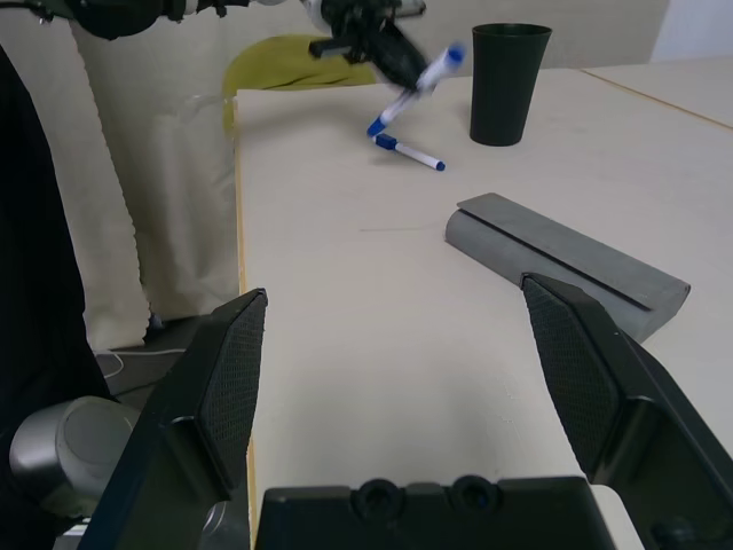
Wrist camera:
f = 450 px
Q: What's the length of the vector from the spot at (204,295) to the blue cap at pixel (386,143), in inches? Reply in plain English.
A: The distance of the spot at (204,295) from the blue cap at pixel (386,143) is about 37.9in.
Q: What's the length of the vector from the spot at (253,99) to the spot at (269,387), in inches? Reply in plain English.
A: The distance of the spot at (253,99) from the spot at (269,387) is about 22.0in.
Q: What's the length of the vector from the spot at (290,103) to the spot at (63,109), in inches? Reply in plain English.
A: The distance of the spot at (290,103) from the spot at (63,109) is about 21.9in.
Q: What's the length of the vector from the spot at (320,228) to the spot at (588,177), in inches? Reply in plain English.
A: The distance of the spot at (320,228) from the spot at (588,177) is about 11.1in.
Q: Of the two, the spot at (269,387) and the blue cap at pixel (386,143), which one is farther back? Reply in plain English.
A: For the spot at (269,387) versus the blue cap at pixel (386,143), the deeper object is the blue cap at pixel (386,143).
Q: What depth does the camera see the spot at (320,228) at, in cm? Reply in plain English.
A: The spot at (320,228) sits 39.3cm from the camera.
